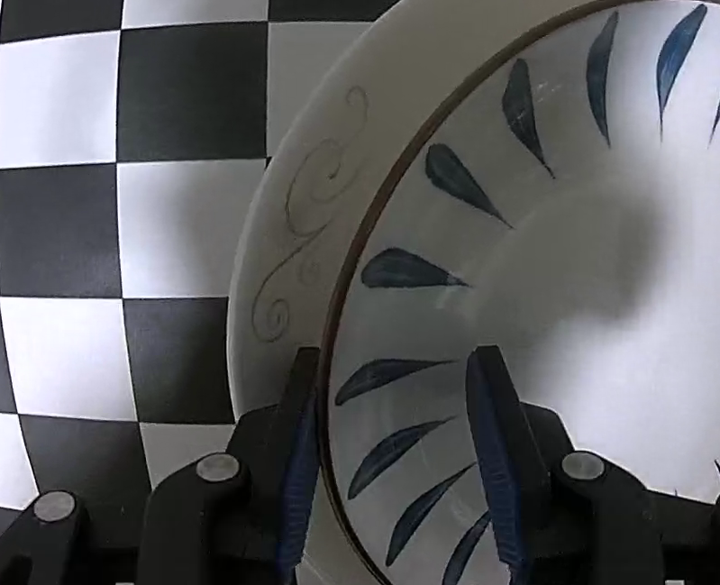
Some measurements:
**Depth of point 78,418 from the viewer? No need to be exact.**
15 centimetres

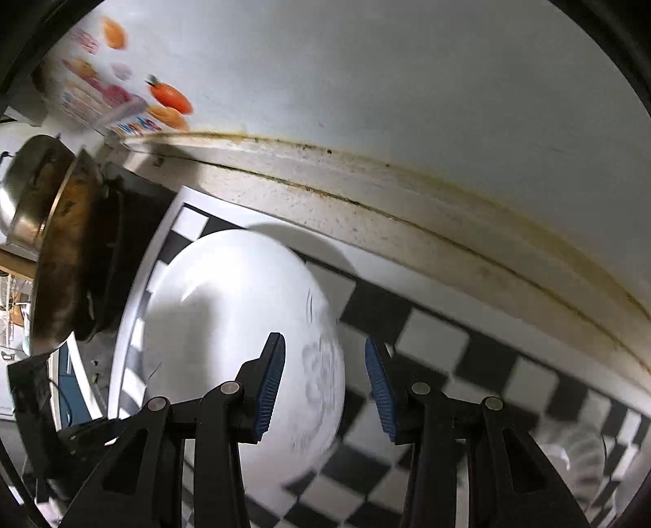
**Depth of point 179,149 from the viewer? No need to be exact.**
27 centimetres

